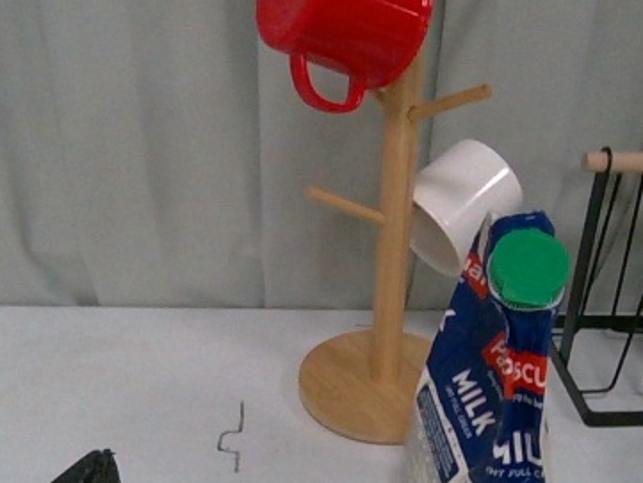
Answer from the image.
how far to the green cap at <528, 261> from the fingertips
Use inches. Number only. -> 7.7
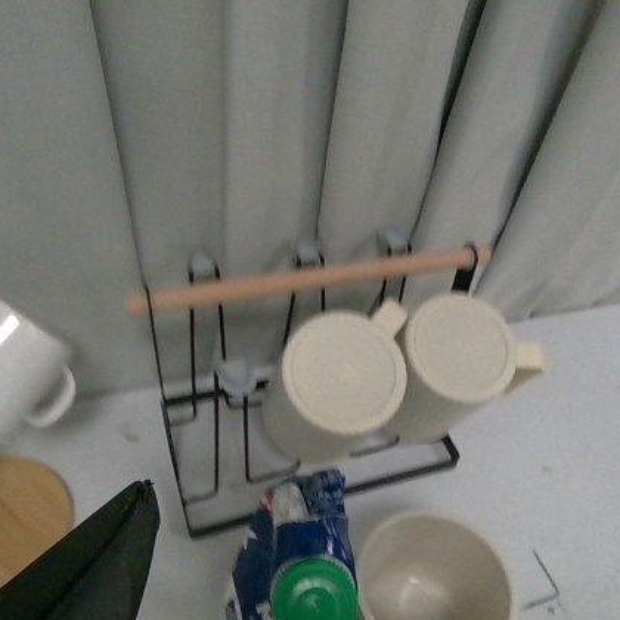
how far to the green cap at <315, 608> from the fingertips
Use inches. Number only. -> 4.7
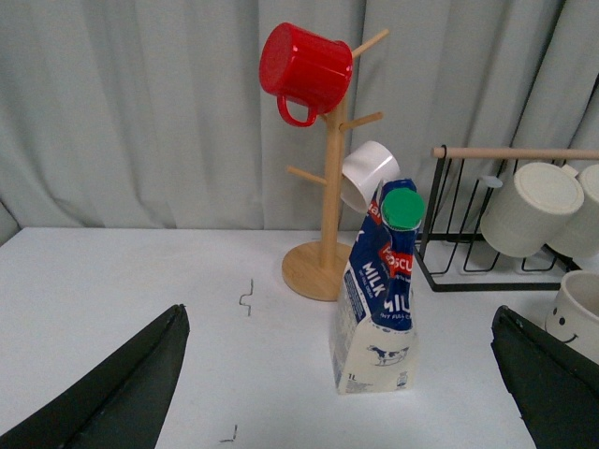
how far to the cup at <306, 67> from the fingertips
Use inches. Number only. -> 11.9
